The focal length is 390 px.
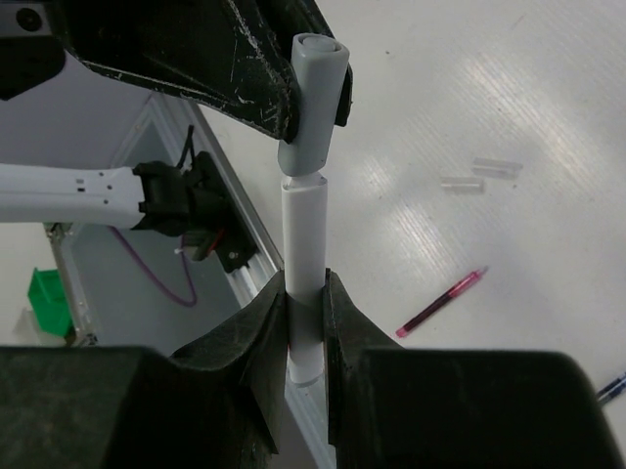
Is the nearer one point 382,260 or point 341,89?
point 341,89

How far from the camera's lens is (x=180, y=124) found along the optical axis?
66.2cm

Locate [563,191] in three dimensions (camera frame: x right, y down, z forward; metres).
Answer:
(0.222, -0.038, 0.346)

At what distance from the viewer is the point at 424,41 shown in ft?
1.387

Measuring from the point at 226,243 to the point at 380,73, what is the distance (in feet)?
1.050

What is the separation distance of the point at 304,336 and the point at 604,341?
319 millimetres

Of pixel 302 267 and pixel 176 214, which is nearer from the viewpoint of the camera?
pixel 302 267

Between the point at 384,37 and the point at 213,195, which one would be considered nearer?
the point at 384,37

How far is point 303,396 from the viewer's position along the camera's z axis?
0.501m

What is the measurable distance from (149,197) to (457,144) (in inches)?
14.35

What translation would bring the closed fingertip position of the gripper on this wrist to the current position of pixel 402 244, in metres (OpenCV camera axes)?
(0.098, -0.005, 0.283)

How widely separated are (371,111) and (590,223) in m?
0.255

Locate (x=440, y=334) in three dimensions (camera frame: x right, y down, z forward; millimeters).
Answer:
(128, 108, 405)

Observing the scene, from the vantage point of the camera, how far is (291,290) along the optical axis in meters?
0.124

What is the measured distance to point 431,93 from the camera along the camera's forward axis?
0.417 m

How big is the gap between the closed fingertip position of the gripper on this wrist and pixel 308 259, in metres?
0.036

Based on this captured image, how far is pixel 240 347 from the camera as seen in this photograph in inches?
3.04

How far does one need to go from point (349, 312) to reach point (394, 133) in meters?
0.374

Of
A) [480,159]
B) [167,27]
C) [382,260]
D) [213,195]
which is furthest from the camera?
[213,195]

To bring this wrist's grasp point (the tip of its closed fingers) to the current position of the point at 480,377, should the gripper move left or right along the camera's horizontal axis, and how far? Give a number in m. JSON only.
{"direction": "right", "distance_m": 0.019}

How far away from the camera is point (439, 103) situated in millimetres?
412

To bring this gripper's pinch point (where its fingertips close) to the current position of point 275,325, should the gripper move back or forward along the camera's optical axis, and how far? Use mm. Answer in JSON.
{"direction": "back", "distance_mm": 51}

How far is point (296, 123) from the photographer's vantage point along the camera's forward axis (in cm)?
8.7

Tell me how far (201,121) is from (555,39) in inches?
19.70

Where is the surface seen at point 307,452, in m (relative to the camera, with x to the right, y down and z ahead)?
(-0.016, 0.287, 0.495)

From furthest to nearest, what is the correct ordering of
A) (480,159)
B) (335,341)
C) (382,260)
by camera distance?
(382,260), (480,159), (335,341)

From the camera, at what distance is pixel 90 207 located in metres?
0.423
